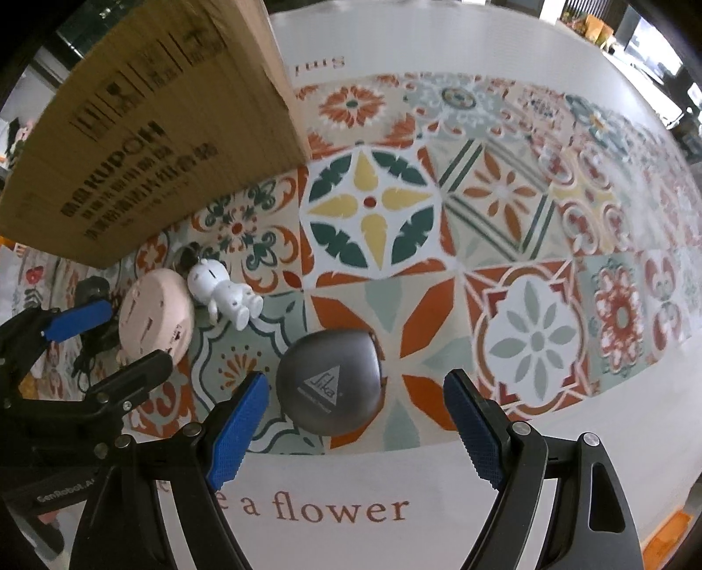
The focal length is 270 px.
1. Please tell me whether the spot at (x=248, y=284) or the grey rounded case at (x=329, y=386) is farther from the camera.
Looks like the spot at (x=248, y=284).
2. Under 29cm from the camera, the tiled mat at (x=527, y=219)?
Yes.
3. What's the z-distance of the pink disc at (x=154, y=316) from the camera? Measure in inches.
5.2in, roughly.
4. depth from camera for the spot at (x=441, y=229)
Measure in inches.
Depth: 6.1in.
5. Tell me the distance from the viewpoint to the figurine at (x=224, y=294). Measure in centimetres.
It's roughly 14.0cm from the lens.
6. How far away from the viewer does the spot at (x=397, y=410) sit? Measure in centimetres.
Its depth is about 14.3cm.
